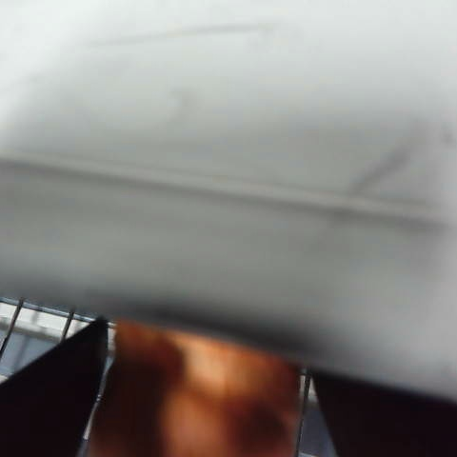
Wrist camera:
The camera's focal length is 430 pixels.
For a student exercise: find the displacement, in the gripper frame, from the fingertips to the bread near (x=198, y=400). I need it in mm. Answer: Left by 3 mm; down by 6 mm; back by 21 mm.
